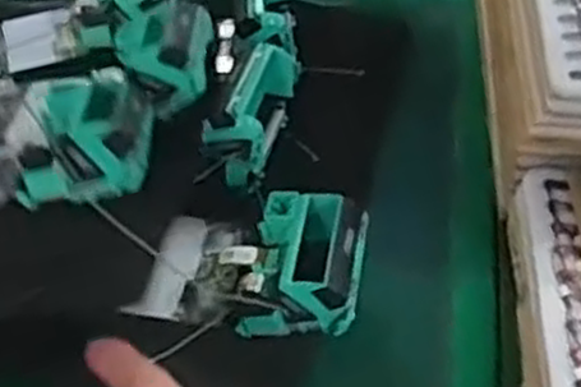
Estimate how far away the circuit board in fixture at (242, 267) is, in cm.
51.0
